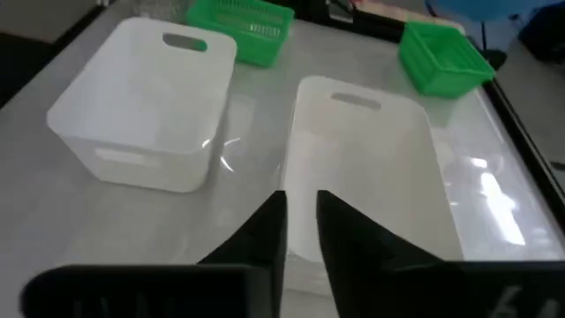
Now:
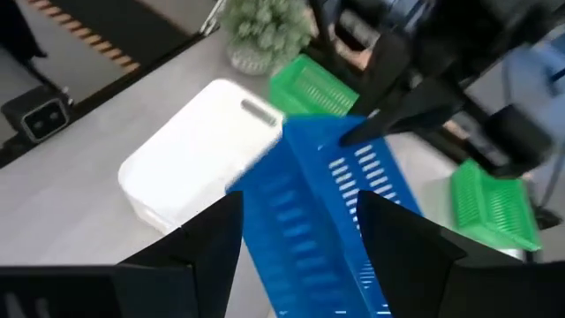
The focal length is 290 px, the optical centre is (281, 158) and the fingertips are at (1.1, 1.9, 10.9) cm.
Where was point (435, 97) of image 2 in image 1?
out of view
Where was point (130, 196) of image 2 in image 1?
[73, 139]
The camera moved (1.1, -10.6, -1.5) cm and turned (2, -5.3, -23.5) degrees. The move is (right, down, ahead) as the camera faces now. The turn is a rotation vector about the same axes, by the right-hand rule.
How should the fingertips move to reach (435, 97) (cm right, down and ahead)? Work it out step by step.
Match in image 1: out of view, so can't triangulate
Depth by eye ~ 18.6 cm
Right of the camera = (x - centre x) * depth / focal length = (435 - 281) * 18.6 / 290 = 9.9 cm
Down from the camera = (y - centre y) * depth / focal length = (97 - 158) * 18.6 / 290 = -3.9 cm
From the fingertips = (right, down, depth) - fingertips = (9.9, -3.9, 18.6) - (1.1, 1.9, 10.9) = (8.8, -5.8, 7.7) cm
Is that point where the fingertips would close? no
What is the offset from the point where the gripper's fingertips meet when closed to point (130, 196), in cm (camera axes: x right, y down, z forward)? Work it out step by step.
Match in image 1: (73, 139)
Lens distortion: small
Corrected for the turn = (73, 139) rotated by (-2, 5.3, 23.5) degrees = (132, 79)
Disparity in y = 79 - 196 = -117 px
Pixels from centre = 79 - 158 = -79 px
Depth = (focal length * move down - pixels from centre * move ahead) / disparity = (290 * (-10.6) - (-79) * (-1.5)) / (-117) = (-3074 - 118.5) / (-117) = -3192.5 / (-117) = 27.3 cm
Right of the camera ~ -14.4 cm
Down from the camera ~ 3.6 cm
From the fingertips = (right, down, depth) - fingertips = (-14.4, 3.6, 27.3) - (1.1, 1.9, 10.9) = (-15.5, 1.7, 16.4) cm
Is that point where the fingertips would close? no
